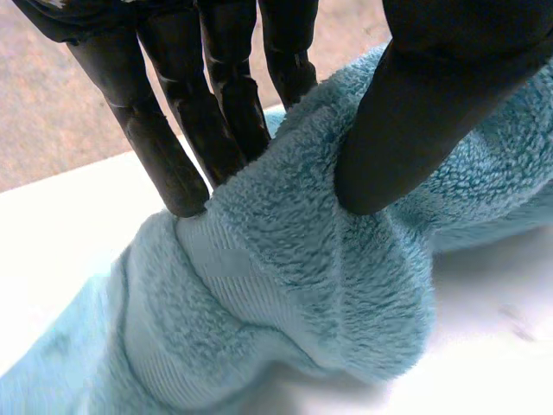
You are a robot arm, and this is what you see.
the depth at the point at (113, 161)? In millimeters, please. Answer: 649
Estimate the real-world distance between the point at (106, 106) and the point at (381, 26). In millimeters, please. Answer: 657
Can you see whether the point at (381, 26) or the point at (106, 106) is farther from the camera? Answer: point at (381, 26)
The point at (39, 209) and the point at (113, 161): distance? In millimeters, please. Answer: 176
